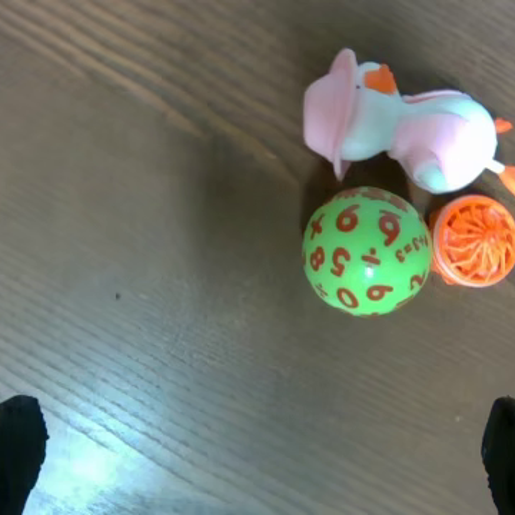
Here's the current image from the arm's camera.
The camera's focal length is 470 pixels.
Calculate the end-effector-frame translation, excluding approach, that aligns the gripper with the duck. [metres] Number only. Use signs: + is right and down.
0.09, -0.03
Check the distance from my fingertips to the green ball. [metres] Number only.
0.14
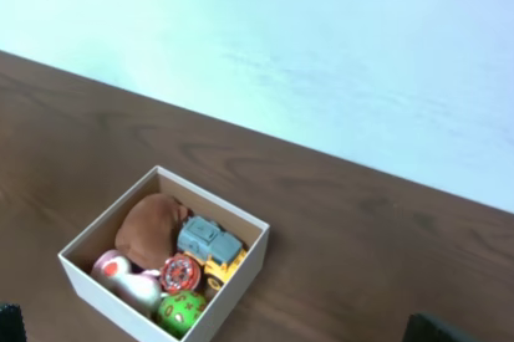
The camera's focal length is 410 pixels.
Check the distance from my fingertips to the green ball. [metres] Number only.
0.39
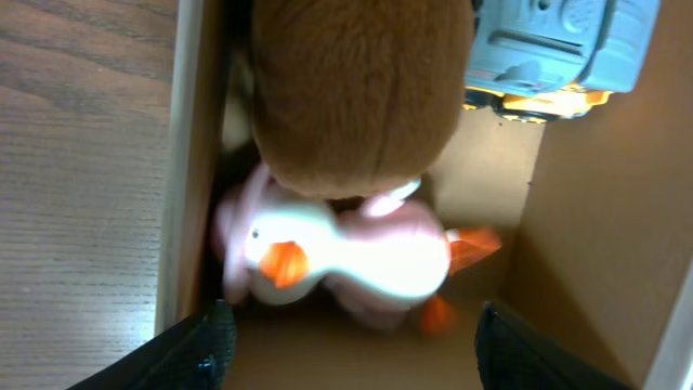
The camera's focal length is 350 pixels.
Check the distance from my fingertips to the brown plush toy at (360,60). [metres] Number only.
0.07
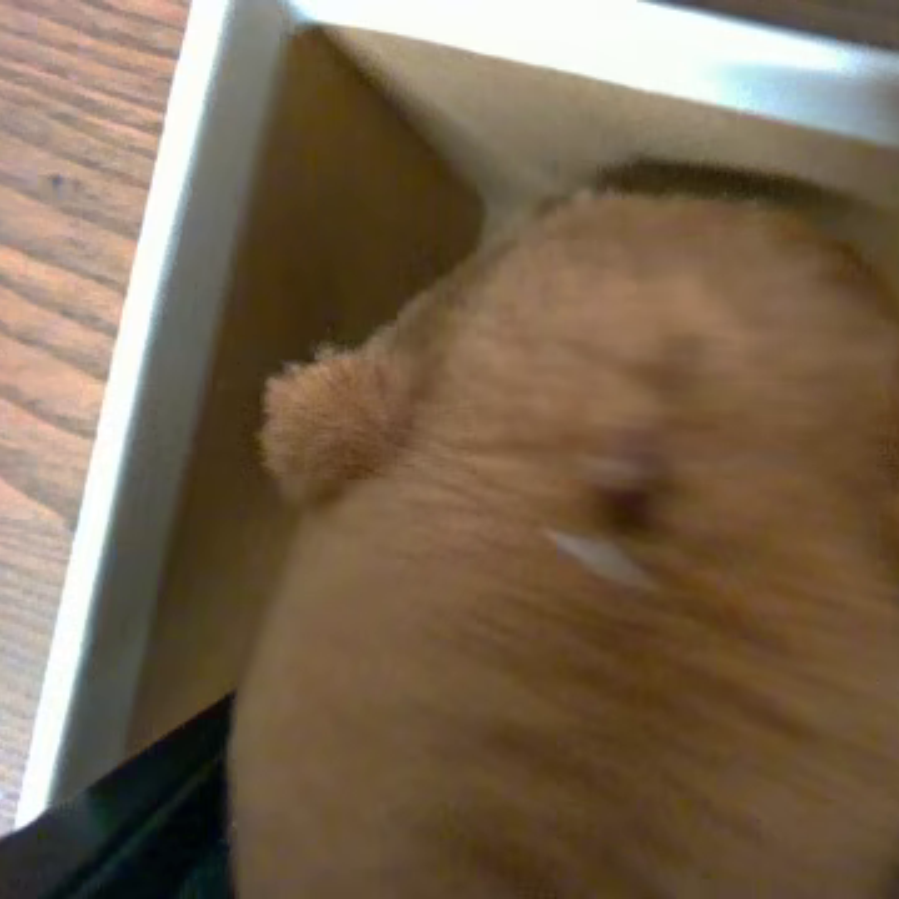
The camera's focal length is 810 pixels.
Check the distance from my fingertips to the brown plush toy. [metres] Number only.
0.04
